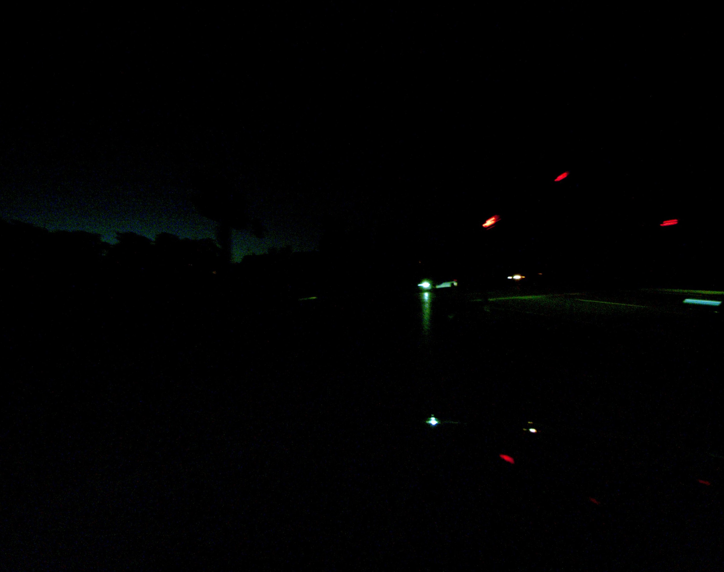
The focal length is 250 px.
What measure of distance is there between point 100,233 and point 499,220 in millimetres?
68641

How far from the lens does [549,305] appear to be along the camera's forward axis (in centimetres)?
1187

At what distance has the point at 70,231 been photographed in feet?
131

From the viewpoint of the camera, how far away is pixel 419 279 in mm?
40441

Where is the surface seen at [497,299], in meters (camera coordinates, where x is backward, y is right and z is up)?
(-15.05, 7.91, -0.64)

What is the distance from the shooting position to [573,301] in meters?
12.6

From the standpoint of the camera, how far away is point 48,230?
4062 centimetres

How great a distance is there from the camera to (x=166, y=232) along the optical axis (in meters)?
63.2

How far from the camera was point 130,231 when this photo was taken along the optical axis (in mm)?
40417

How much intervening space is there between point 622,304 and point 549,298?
3522mm

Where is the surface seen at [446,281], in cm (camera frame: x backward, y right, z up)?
(-2682, 879, 82)

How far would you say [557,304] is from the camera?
12.2 m

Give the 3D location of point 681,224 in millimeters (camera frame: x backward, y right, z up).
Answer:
(-12961, 16230, 3254)

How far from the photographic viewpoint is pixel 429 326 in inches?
348
